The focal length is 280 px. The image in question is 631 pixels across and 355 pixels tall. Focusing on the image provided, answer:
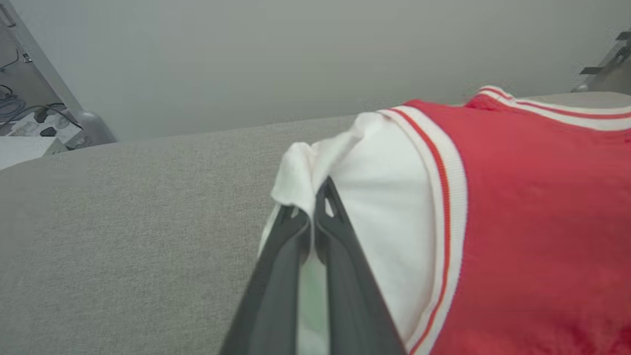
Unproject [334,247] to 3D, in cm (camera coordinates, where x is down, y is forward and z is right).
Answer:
(1.8, 7.3, 0.5)

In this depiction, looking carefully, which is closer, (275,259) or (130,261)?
(275,259)

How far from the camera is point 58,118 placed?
785 mm

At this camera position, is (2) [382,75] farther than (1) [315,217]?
Yes

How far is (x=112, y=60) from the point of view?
438mm

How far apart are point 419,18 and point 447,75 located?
16.9 cm

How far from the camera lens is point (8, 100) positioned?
0.866 metres

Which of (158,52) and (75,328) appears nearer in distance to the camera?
(75,328)

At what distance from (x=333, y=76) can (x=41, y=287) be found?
520 millimetres

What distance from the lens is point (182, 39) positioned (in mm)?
432

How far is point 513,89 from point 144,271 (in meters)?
0.825

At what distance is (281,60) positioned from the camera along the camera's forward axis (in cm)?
49.6

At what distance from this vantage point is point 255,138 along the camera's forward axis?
0.335 metres

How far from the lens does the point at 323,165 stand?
0.318 feet

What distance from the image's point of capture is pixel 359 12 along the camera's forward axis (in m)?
0.451

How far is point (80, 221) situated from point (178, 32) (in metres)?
0.332

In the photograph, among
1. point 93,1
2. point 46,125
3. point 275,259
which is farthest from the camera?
point 46,125

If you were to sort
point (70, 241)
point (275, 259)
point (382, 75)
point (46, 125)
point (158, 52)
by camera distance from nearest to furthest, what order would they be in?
point (275, 259) < point (70, 241) < point (158, 52) < point (382, 75) < point (46, 125)

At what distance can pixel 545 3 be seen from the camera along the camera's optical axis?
50.0 cm

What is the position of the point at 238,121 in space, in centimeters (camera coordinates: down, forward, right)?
(-12.5, 58.6, -16.9)

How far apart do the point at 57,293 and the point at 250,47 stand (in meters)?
0.426

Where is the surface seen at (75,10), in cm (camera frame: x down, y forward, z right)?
(-25.2, 36.6, -36.3)
